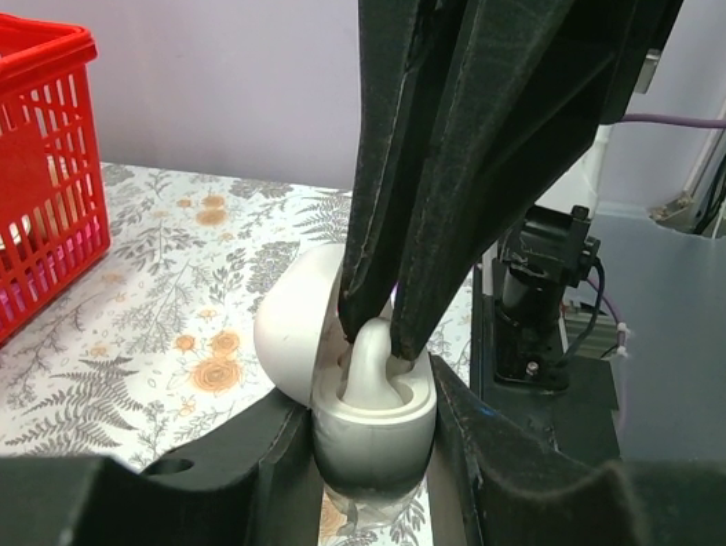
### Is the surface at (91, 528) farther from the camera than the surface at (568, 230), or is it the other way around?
the surface at (568, 230)

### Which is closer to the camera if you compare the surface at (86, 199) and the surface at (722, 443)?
the surface at (722, 443)

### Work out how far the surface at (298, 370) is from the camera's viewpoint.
9 centimeters

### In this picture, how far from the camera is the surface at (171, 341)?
54 centimeters

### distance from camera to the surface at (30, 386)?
49 centimeters

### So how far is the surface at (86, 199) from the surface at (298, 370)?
58 centimeters

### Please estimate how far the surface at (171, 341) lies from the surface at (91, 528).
54 centimeters

